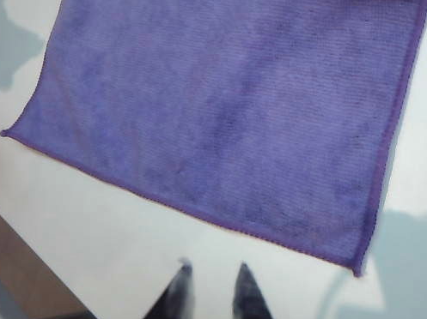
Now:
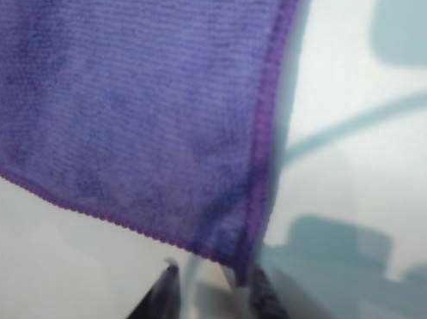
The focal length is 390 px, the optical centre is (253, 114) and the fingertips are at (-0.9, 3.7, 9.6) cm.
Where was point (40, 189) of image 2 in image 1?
[210, 217]
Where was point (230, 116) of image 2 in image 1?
[360, 173]
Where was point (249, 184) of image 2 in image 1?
[366, 214]
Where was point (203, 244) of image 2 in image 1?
[329, 252]
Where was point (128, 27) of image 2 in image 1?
[290, 123]
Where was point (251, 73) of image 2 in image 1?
[372, 152]
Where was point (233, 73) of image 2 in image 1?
[362, 151]
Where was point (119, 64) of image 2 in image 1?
[282, 143]
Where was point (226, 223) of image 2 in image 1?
[347, 239]
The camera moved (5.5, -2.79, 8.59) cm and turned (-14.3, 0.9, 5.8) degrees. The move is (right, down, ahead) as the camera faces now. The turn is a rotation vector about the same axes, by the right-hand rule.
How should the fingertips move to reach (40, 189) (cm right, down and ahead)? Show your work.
Match in image 1: (210, 217)
Lens distortion: small
With the camera's turn undone = (210, 217) rotated by (14.3, -0.9, -5.8) degrees = (211, 122)
Parallax in x = 211 - 40 = 171 px
Pixels from centre = 211 - 253 = -42 px
Depth = (focal length * move right - pixels from centre * move ahead) / parallax = (390 * 5.5 - (-42) * 8.59) / 171 = (2145 - (-360.78)) / 171 = 2505.78 / 171 = 14.7 cm
Right of the camera = (x - centre x) * depth / focal length = (40 - 253) * 14.7 / 390 = -8.0 cm
Down from the camera = (y - centre y) * depth / focal length = (189 - 114) * 14.7 / 390 = 2.8 cm
Offset = (right, down, depth) - fingertips = (-8.0, 2.8, 14.7) - (-0.9, 3.7, 9.6) = (-7.1, -0.9, 5.1) cm
Between the fingers? no
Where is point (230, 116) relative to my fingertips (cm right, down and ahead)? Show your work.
Match in image 1: (360, 173)
Lens distortion: small
With the camera's turn undone = (360, 173) rotated by (14.3, -0.9, -5.8) degrees = (354, 64)
Parallax in x = 354 - 230 = 124 px
Pixels from centre = 354 - 253 = 101 px
Depth = (focal length * move right - pixels from centre * move ahead) / parallax = (390 * 5.5 - 101 * 8.59) / 124 = (2145 - 867.59) / 124 = 1277.41 / 124 = 10.3 cm
Right of the camera = (x - centre x) * depth / focal length = (230 - 253) * 10.3 / 390 = -0.6 cm
Down from the camera = (y - centre y) * depth / focal length = (116 - 114) * 10.3 / 390 = 0.1 cm
Offset = (right, down, depth) - fingertips = (-0.6, 0.1, 10.3) - (-0.9, 3.7, 9.6) = (0.3, -3.6, 0.7) cm
Between the fingers? no
